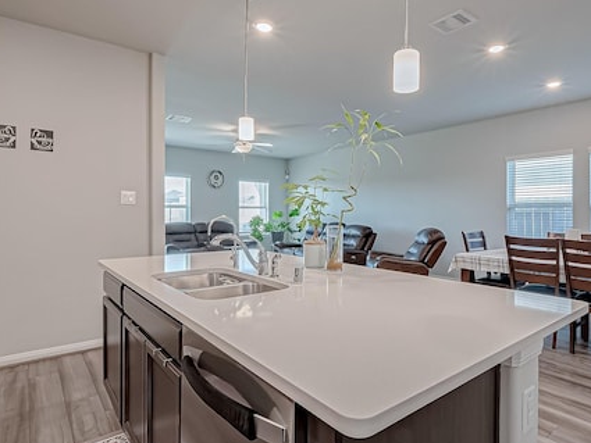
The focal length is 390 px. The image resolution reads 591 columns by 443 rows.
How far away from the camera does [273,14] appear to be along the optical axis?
281 centimetres

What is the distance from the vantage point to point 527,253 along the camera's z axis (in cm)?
304

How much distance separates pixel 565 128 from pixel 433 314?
15.9ft

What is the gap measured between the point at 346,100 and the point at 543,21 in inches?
103

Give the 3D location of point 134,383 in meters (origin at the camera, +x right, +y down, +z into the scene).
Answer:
(-0.68, 0.70, 1.82)

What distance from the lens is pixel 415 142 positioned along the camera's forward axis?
6.74 metres

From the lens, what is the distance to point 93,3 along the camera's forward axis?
110 inches

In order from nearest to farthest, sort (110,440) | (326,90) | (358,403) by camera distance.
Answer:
(358,403), (110,440), (326,90)

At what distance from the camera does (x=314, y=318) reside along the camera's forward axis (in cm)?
112

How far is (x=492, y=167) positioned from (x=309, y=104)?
9.35ft

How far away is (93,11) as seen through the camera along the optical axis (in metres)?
2.92

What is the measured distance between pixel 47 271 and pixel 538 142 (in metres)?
5.64

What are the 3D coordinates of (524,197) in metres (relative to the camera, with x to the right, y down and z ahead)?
(3.21, -0.33, 5.09)

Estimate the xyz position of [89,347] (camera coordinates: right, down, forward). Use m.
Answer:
(-1.66, 1.03, 3.48)

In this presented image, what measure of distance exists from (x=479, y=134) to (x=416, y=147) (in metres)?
1.25

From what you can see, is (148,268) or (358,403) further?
(148,268)

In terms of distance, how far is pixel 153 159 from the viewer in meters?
3.70

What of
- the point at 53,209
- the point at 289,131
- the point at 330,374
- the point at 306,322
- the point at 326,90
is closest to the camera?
the point at 330,374

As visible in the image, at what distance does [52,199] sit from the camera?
131 inches

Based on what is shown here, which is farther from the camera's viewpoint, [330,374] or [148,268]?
[148,268]

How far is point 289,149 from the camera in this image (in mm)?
8670

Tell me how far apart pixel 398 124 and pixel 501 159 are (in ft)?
5.42

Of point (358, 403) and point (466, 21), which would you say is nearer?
point (358, 403)
